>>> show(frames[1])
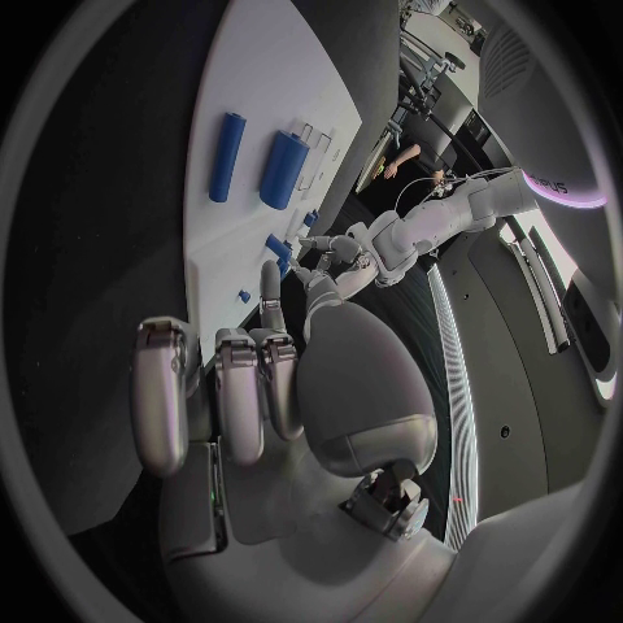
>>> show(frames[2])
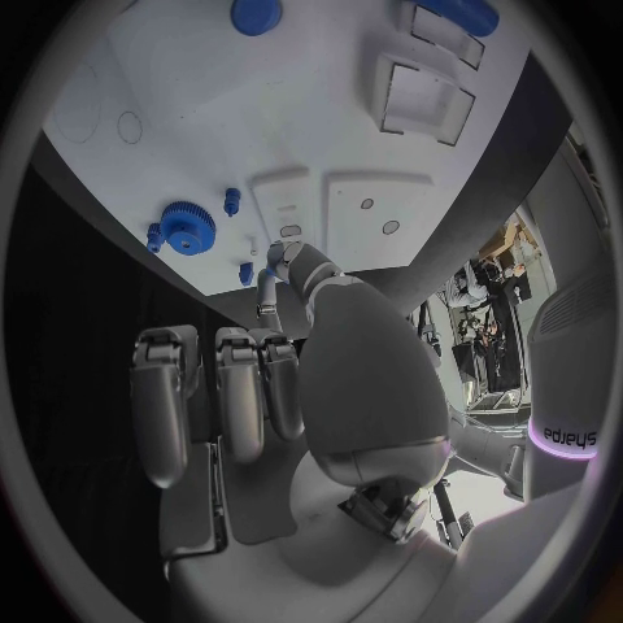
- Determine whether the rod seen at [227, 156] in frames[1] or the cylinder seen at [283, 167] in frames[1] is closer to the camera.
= rod
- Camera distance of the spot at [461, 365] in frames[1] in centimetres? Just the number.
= 161.5
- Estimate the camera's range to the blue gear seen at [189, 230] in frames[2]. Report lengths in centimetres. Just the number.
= 13.9
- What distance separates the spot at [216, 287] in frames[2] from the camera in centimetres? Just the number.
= 26.4
